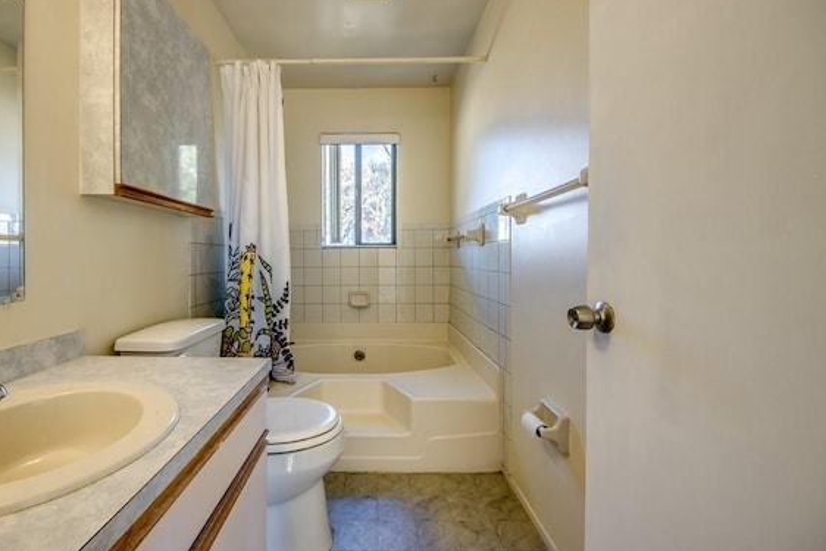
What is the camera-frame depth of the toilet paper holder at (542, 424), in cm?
121.9
